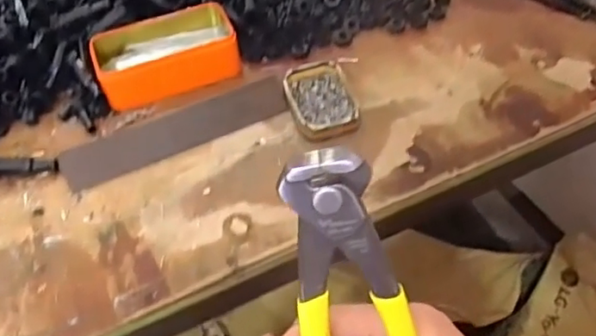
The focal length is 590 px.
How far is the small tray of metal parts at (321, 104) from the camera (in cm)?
57.6
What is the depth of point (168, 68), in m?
0.606
